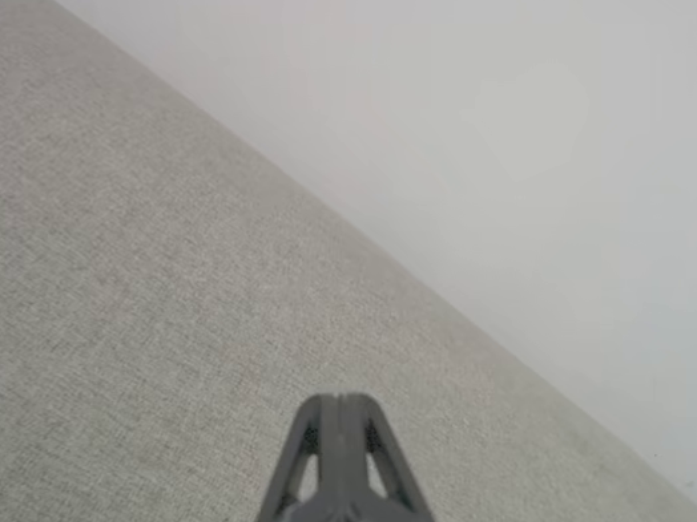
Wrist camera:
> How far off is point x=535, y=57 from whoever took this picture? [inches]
22.6 inches
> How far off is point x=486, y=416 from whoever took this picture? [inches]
14.8 inches
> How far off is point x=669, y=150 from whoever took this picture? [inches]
23.7 inches
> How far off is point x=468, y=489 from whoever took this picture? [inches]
12.1 inches
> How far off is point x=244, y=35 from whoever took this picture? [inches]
22.9 inches
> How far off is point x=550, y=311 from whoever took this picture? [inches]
27.2 inches
